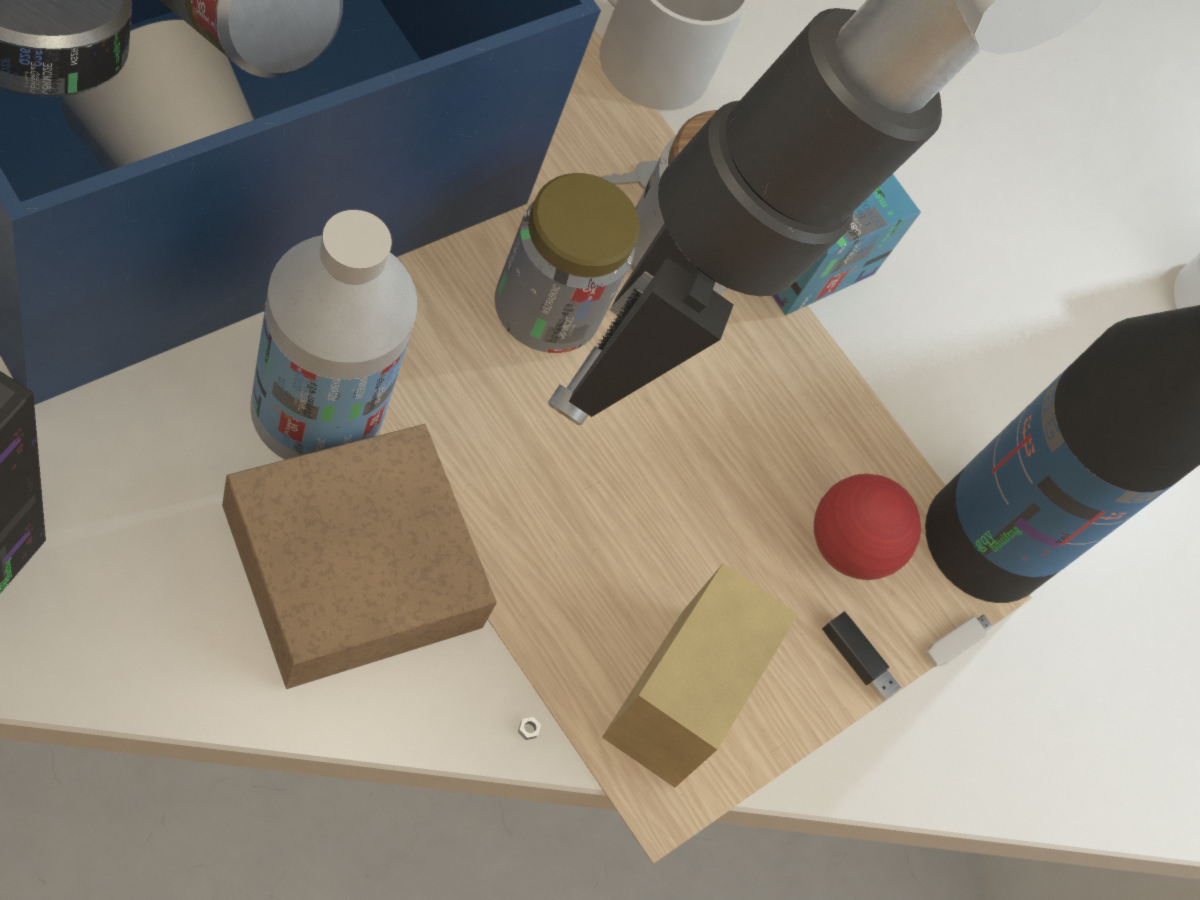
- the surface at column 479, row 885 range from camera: 142 centimeters.
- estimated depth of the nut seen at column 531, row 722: 84 centimeters.
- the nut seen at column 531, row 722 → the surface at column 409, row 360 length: 21 centimeters.
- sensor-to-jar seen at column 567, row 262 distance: 86 centimeters.
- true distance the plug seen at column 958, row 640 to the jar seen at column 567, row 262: 29 centimeters.
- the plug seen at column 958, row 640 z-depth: 92 centimeters.
